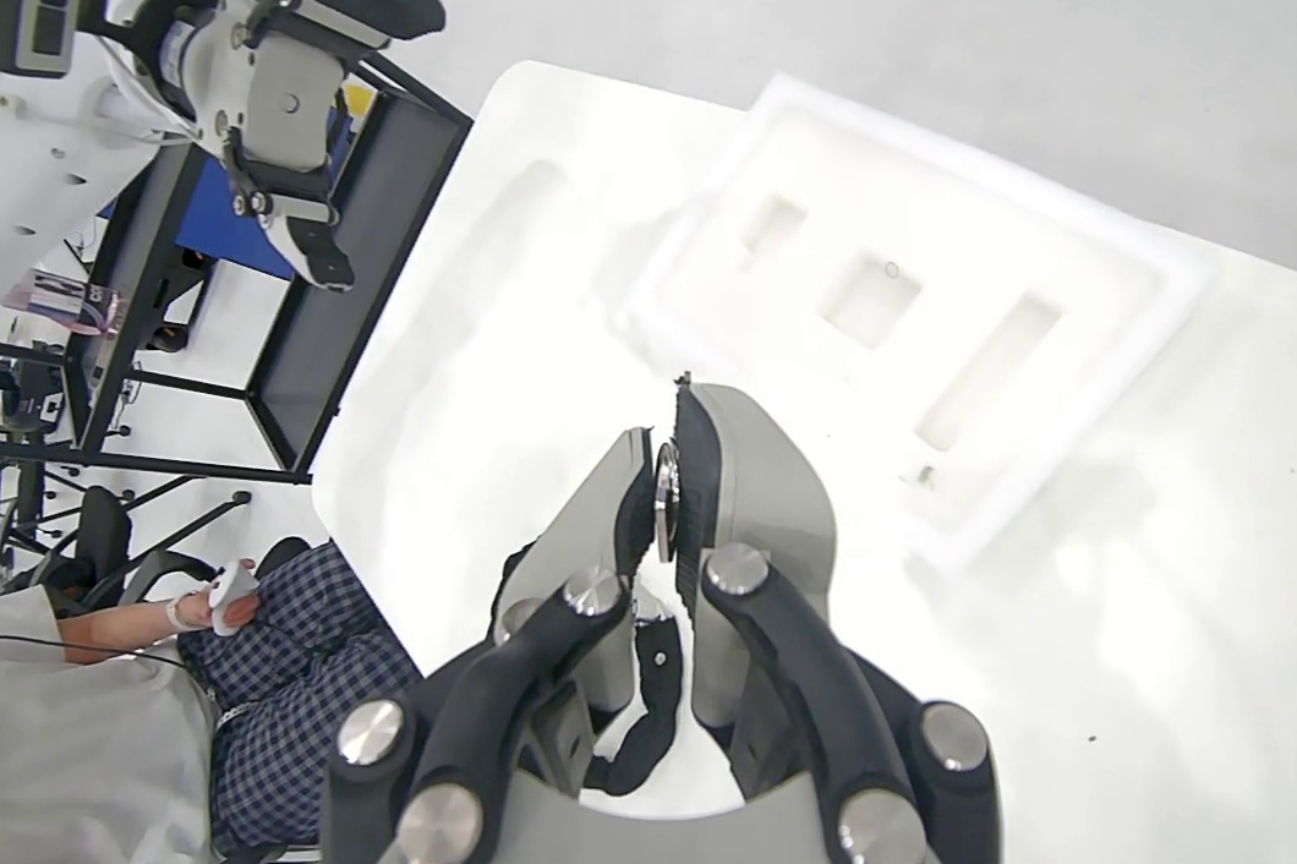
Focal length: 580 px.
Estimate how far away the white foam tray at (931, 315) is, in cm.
38.8
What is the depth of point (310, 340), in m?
1.229
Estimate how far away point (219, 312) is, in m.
2.476
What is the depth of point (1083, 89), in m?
0.879
